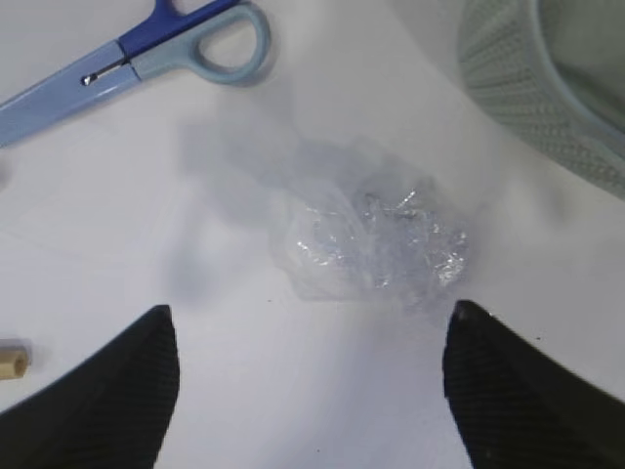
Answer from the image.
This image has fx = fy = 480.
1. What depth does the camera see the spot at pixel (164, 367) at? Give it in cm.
about 10.7 cm
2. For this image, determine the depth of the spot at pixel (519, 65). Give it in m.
about 0.126 m
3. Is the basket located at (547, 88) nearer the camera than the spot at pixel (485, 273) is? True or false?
true
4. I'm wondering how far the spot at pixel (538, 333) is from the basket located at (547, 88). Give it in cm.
about 14.1 cm
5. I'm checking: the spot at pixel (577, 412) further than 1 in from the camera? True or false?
true
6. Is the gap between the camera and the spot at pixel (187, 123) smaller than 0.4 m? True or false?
true
